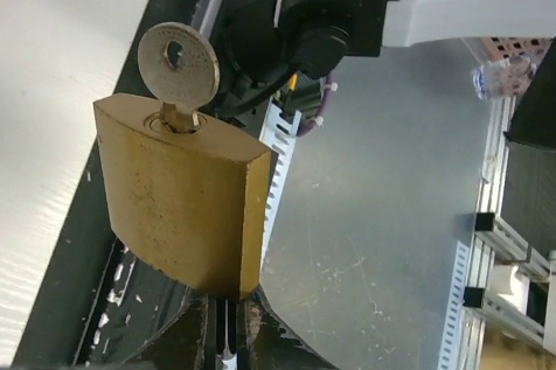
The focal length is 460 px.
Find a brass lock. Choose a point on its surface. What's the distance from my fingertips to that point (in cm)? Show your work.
Where the fingertips would meet: at (227, 276), depth ≈ 14.9 cm
Brass lock: at (185, 174), depth ≈ 10.1 cm
Ahead = object depth − fingertip depth = 10.1 − 14.9 = -4.8 cm
Right of the fingertips ≈ -0.9 cm
Down from the fingertips ≈ -2.9 cm
Distance = √(ahead² + right² + down²) = √((-4.8)² + (-0.9)² + (-2.9)²) = 5.7 cm
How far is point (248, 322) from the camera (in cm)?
9.7
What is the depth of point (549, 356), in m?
0.760
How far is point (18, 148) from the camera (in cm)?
28.0
